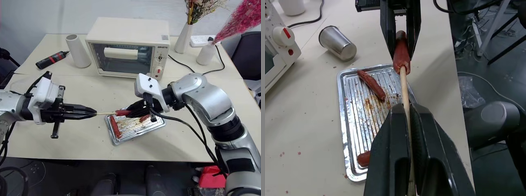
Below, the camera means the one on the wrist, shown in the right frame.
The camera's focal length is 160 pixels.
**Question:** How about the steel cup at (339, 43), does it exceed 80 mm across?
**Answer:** nope

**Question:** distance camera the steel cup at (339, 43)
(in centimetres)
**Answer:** It's roughly 36.0 cm from the lens.

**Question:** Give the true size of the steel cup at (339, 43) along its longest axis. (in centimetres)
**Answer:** I'd guess 9.8 cm.

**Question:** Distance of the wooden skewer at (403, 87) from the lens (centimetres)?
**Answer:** I'd estimate 11.0 cm.

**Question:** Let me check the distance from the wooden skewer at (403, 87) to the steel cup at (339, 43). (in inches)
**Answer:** About 12.0 in.

